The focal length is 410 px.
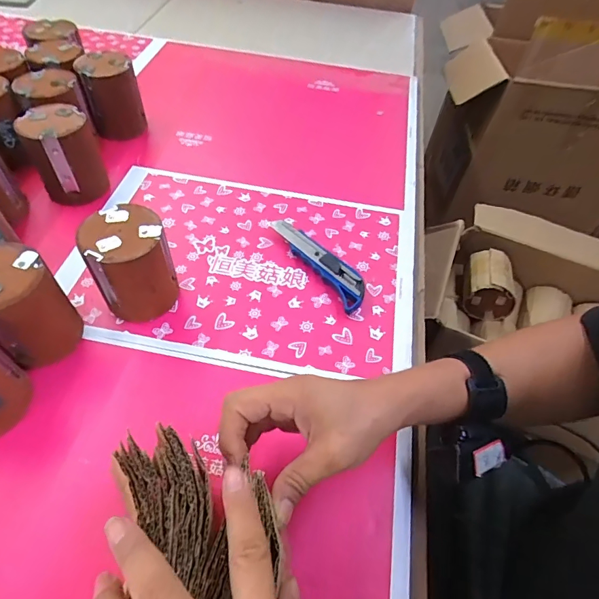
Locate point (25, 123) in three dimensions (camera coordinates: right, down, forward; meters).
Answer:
(-0.321, -0.206, 0.485)

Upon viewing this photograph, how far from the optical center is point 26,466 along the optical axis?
371mm

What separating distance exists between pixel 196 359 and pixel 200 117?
64.3 centimetres

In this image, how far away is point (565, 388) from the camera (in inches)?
13.54

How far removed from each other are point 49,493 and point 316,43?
115.6 centimetres

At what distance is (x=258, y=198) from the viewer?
0.577m

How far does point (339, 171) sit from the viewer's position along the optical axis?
1001mm

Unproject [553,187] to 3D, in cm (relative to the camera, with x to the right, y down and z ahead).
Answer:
(67.2, -29.6, 109.6)

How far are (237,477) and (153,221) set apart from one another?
266 mm

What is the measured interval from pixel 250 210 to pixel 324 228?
0.104m

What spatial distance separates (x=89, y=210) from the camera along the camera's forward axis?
566 millimetres

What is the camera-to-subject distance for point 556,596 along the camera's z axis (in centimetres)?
29.8

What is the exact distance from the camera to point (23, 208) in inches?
20.53

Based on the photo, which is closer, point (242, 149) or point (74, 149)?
point (74, 149)

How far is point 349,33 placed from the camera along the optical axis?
3.345 feet

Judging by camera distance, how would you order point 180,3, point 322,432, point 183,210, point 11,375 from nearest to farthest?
point 322,432 → point 11,375 → point 183,210 → point 180,3

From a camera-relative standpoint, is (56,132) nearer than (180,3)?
Yes

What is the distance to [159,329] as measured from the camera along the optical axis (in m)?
0.446

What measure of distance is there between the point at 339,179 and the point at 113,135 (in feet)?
1.798

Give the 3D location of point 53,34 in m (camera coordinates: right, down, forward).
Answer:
(-0.369, -0.398, 0.621)

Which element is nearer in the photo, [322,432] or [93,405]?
[322,432]

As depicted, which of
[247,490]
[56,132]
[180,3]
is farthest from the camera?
[180,3]

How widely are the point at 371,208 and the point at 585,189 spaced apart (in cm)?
83.6
